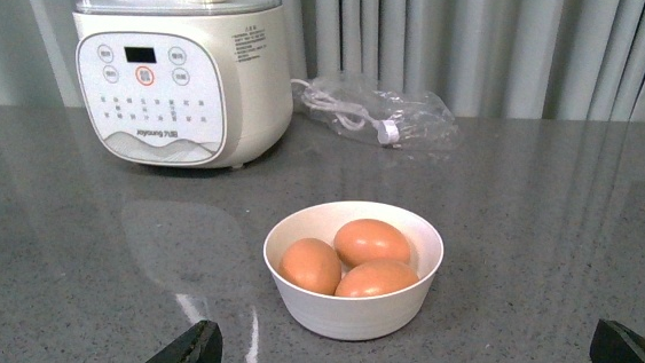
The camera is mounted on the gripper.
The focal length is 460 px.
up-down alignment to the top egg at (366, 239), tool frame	4 in down.
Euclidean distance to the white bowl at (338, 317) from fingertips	7 in.
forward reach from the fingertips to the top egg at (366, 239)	8 in.
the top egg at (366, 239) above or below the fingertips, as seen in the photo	Above.
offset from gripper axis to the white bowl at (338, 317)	1 in left; 4 in down.
